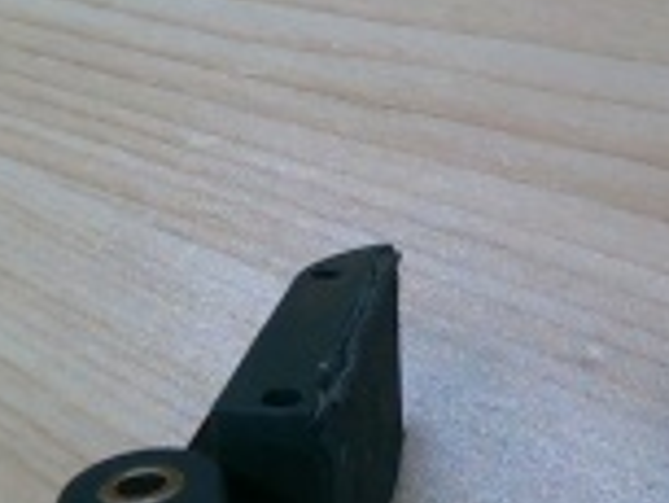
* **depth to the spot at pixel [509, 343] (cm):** 11.5
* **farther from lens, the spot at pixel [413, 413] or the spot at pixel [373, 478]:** spot at pixel [413, 413]
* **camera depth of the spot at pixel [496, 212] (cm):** 12.8
